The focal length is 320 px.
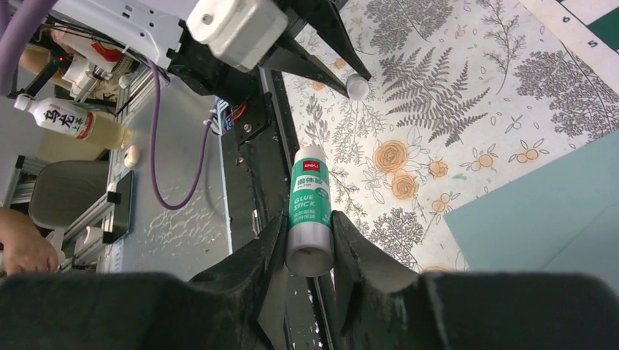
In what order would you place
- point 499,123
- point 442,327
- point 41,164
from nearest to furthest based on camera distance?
point 442,327 < point 499,123 < point 41,164

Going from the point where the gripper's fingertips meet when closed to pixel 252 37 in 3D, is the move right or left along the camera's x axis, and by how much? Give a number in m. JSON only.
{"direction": "left", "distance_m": 0.032}

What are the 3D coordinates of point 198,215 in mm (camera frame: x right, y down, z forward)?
(-197, 64, 544)

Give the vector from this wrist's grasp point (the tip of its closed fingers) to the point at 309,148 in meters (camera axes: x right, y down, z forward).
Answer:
(-0.001, -0.034, 0.020)

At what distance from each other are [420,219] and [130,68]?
1000mm

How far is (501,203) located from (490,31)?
0.187 m

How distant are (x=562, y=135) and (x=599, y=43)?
0.285ft

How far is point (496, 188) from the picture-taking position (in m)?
0.285

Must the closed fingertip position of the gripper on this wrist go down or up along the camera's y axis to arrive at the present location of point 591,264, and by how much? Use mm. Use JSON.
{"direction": "down", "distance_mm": 45}

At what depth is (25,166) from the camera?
191.7 cm

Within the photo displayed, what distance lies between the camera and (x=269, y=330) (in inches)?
3.23

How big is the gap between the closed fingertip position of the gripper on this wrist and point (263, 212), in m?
0.312

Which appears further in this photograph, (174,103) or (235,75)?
(174,103)

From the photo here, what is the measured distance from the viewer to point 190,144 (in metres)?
0.634

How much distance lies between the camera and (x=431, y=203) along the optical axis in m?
0.316

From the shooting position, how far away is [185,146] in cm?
64.3

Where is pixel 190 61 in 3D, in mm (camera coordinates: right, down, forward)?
(-170, -164, 439)

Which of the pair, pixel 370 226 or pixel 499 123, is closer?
pixel 499 123

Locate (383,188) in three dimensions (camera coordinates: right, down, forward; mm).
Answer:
(79, 11, 352)

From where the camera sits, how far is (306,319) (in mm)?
359

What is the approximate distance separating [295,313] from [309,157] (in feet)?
0.884

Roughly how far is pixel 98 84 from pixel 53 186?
543 mm

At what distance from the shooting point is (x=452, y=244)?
293mm

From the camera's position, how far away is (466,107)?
12.72 inches

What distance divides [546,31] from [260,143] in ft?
1.232

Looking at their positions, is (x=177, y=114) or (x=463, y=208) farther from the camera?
(x=177, y=114)

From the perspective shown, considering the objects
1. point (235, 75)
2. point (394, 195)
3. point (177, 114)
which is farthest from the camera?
point (177, 114)
